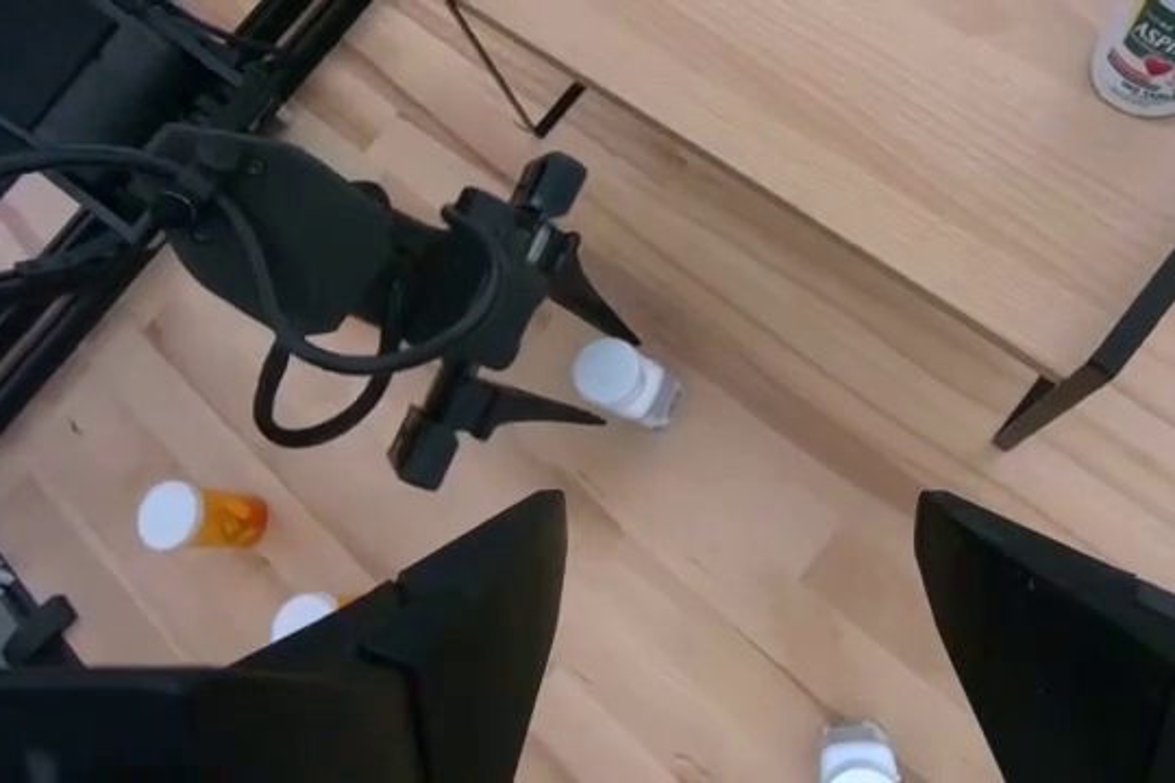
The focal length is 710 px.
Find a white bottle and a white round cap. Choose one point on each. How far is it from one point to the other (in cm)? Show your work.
White bottle: at (1173, 42), depth ≈ 26.6 cm
White round cap: at (172, 503), depth ≈ 45.6 cm
Gap in the image plane ≈ 55.6 cm
Depth gap = 45.6 - 26.6 = 19.0 cm
Distance = √(gap in the image plane² + depth gap²) = √(55.6² + 19.0²) = 58.8 cm
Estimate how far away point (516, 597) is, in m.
0.082
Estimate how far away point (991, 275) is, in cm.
30.5
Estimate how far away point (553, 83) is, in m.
0.552
